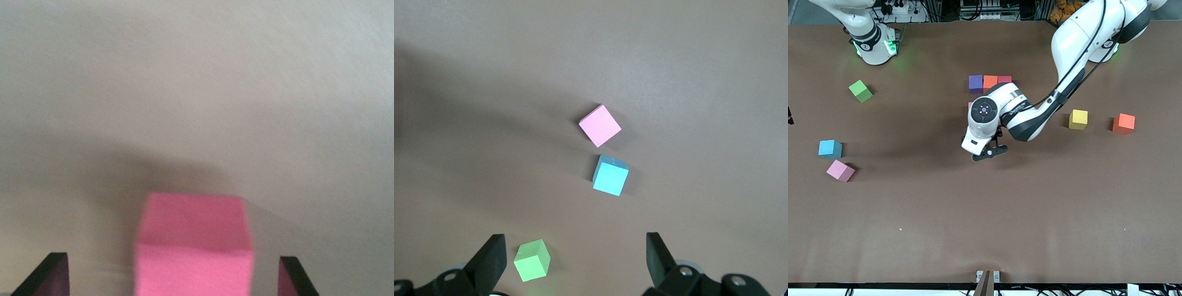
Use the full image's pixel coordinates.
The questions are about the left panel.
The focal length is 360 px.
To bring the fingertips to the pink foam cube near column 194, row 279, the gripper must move 1 cm right, 0 cm down and 0 cm forward.
